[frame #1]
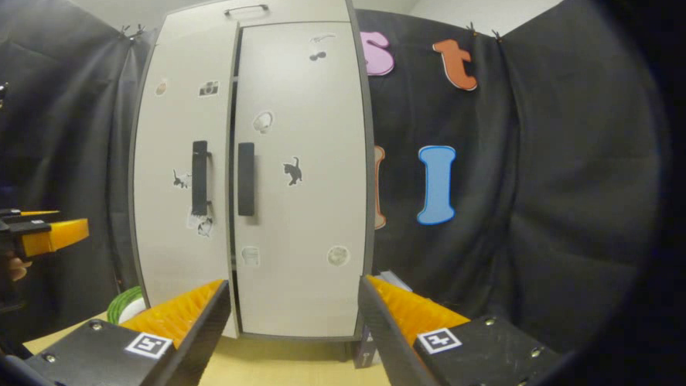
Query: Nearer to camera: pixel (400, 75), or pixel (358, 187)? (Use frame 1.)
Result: Pixel (358, 187)
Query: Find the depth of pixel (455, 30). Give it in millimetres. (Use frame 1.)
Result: 872 millimeters
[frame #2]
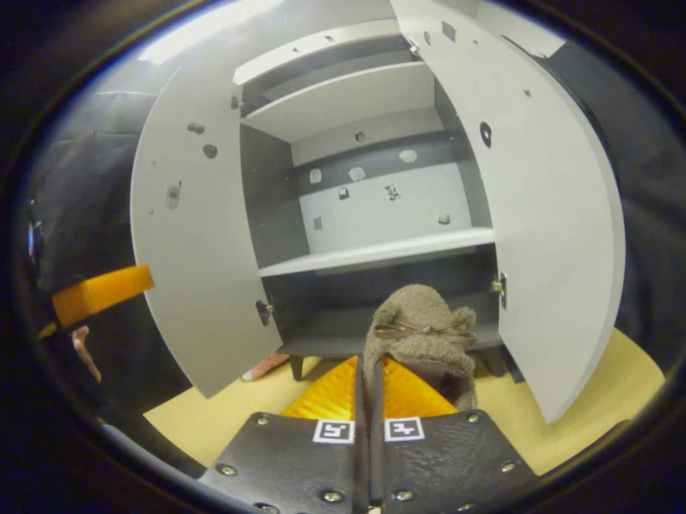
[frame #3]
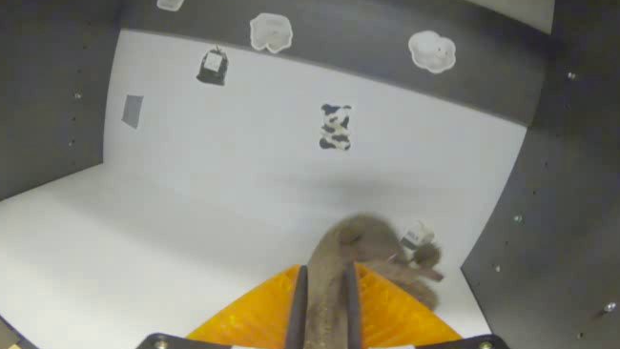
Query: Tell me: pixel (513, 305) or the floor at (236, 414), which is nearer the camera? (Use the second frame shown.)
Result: Pixel (513, 305)
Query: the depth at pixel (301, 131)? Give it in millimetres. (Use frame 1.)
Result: 446 millimeters
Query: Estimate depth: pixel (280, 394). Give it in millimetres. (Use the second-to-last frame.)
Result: 438 millimeters
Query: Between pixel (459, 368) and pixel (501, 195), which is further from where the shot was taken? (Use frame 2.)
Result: Pixel (501, 195)
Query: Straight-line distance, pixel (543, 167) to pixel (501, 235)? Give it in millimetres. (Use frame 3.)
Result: 93 millimeters
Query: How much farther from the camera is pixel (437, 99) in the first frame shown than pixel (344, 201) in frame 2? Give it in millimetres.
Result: 185 millimeters
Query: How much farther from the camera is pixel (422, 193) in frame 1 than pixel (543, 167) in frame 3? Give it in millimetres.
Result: 665 millimeters
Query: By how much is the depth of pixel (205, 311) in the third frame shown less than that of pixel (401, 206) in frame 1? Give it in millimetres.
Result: 674 millimeters
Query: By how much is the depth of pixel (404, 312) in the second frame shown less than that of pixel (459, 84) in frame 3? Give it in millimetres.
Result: 100 millimeters
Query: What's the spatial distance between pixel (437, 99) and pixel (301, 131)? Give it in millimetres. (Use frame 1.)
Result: 686 millimeters
